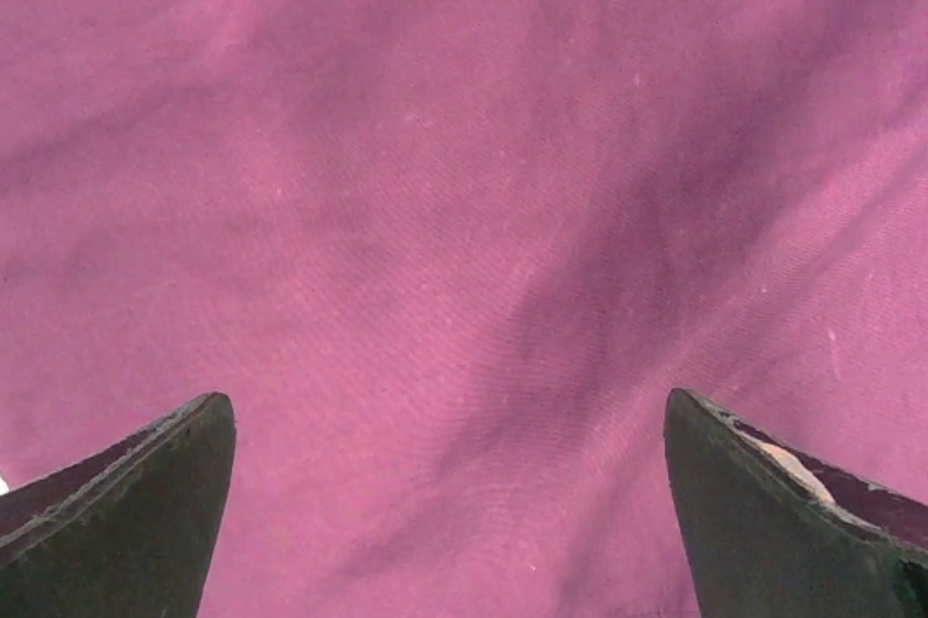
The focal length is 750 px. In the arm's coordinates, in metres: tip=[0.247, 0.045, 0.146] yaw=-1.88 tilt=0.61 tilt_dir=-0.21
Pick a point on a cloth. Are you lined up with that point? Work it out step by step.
Cloth: pixel (440, 170)
Where the gripper would land if it went straight down: (473, 262)
Gap right in the picture ≈ -0.012 m
Gap up in the picture ≈ 0.034 m
Picture right, in the arm's axes = (cos(yaw), sin(yaw)) = (cos(-1.88), sin(-1.88)) = (-0.304, -0.953)
Picture up, in the arm's axes = (-sin(yaw), cos(yaw)) = (0.953, -0.304)
Move = gap right * picture right + gap up * picture up = -0.012 * (-0.304, -0.953) + 0.034 * (0.953, -0.304) = (0.036, 0.001) m
New position = tip + move = (0.247, 0.045) + (0.036, 0.001) = (0.283, 0.046) m
Distance to move = sqrt(0.036^2 + 0.001^2) = 0.036 m
Lined up (within 0.02 m)? 0.036 >= 0.02, so no
